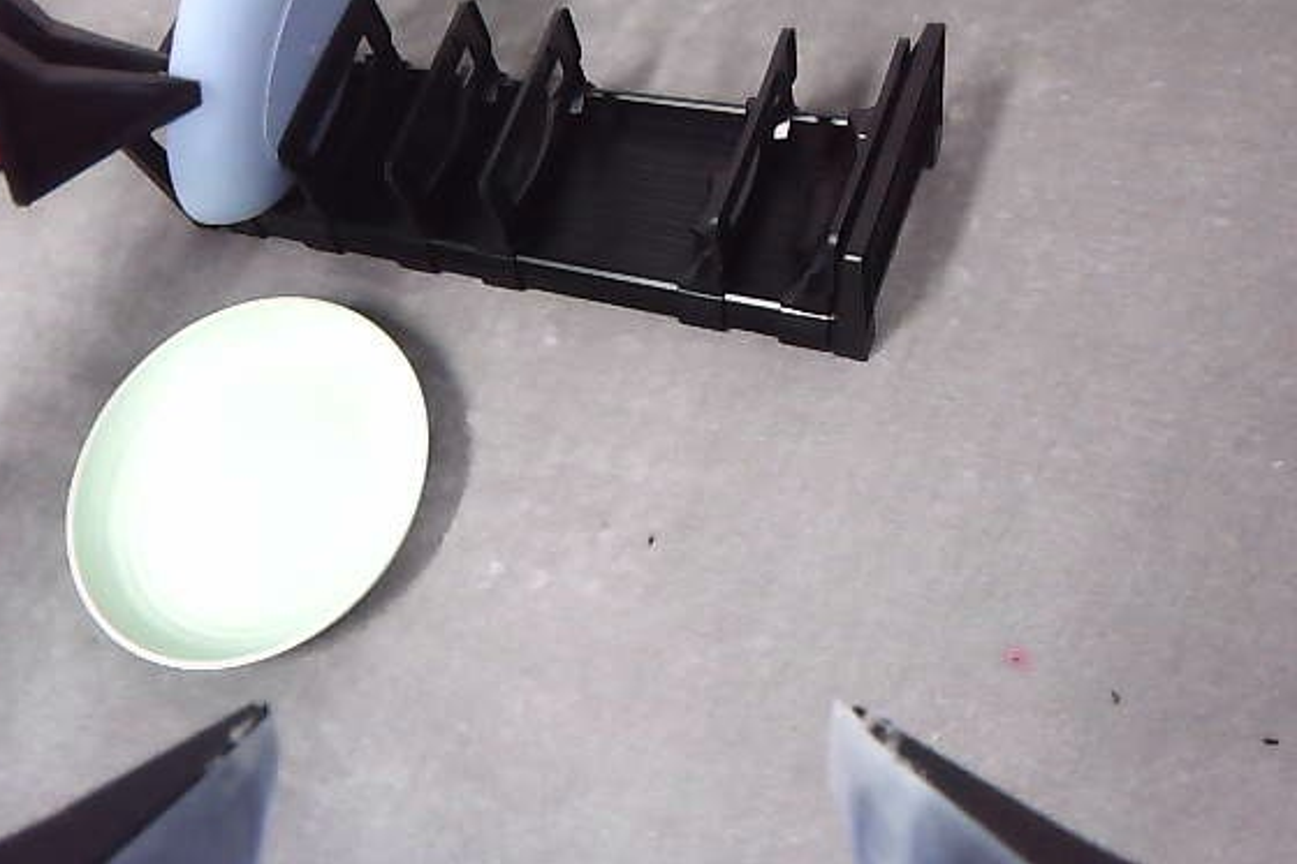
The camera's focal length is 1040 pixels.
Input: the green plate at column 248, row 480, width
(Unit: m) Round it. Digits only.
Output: 0.20
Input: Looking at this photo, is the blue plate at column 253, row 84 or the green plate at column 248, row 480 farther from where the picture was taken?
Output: green plate
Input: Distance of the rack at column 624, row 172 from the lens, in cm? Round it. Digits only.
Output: 54
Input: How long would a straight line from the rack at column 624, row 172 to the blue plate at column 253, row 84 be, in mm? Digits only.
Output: 184
